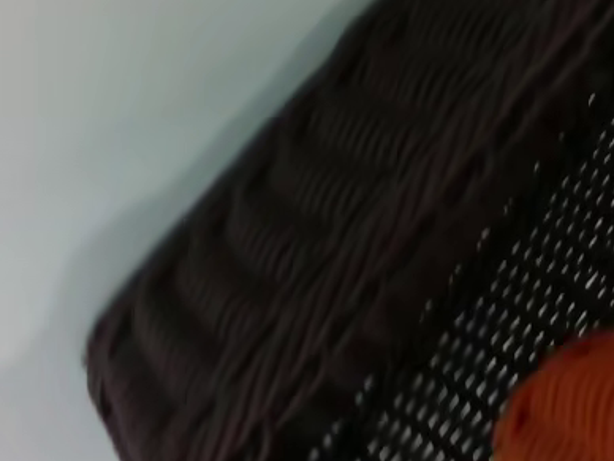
The spot at pixel x=265, y=284 sits 241 mm from the camera.
The camera sees the spot at pixel x=138, y=282 at a depth of 295 mm.
As the crow flies, the spot at pixel x=135, y=444 to the spot at pixel x=236, y=255 is 54 mm.
